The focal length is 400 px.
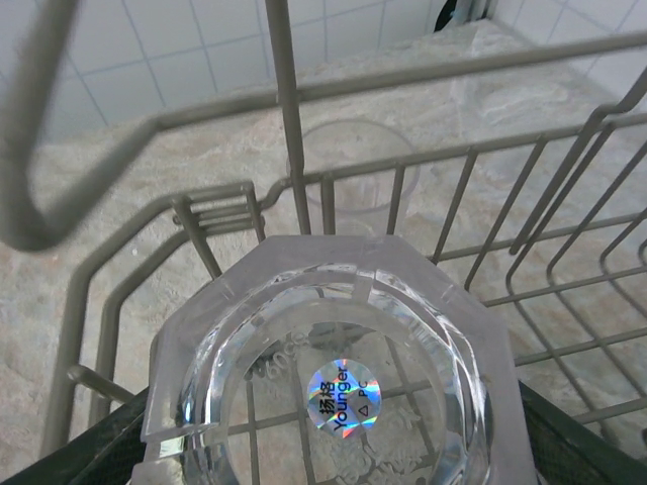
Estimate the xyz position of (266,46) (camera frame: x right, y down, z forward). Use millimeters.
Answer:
(-75, -243, 486)

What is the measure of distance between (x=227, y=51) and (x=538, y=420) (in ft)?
1.65

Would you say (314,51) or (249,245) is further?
(314,51)

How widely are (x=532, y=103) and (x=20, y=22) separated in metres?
0.51

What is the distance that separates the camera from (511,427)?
6.6 centimetres

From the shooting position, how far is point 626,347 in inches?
10.54

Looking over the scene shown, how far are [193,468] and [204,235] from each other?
101 millimetres

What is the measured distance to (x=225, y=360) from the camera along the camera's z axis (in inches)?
3.13

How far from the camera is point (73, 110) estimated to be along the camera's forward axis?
0.44m

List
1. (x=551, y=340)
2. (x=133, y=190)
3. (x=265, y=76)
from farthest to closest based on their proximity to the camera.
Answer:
(x=265, y=76) > (x=133, y=190) > (x=551, y=340)

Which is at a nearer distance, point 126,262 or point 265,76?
point 126,262

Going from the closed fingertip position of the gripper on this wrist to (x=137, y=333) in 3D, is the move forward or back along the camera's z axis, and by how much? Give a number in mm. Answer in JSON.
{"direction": "forward", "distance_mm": 184}

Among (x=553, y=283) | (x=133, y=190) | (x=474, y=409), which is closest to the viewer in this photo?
(x=474, y=409)

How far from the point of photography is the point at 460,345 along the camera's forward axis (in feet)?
0.25

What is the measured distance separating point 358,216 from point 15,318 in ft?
0.89

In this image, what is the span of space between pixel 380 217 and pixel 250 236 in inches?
4.34

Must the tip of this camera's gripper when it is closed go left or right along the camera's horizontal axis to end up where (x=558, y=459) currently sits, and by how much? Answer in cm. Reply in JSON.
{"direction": "right", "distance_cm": 3.4}

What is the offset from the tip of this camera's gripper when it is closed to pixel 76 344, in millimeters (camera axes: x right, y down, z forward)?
(-76, -5, 20)

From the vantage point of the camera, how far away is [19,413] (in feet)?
0.82

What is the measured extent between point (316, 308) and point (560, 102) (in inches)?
17.84

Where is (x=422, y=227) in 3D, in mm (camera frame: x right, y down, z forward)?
(79, -13, 330)

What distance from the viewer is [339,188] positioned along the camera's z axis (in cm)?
35.8

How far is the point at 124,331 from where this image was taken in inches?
11.03

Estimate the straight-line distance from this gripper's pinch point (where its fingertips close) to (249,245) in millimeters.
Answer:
240

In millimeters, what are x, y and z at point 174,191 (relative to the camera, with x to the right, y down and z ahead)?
(-139, -47, 359)

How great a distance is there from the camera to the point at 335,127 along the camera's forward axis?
0.41 meters

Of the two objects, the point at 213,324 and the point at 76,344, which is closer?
the point at 213,324
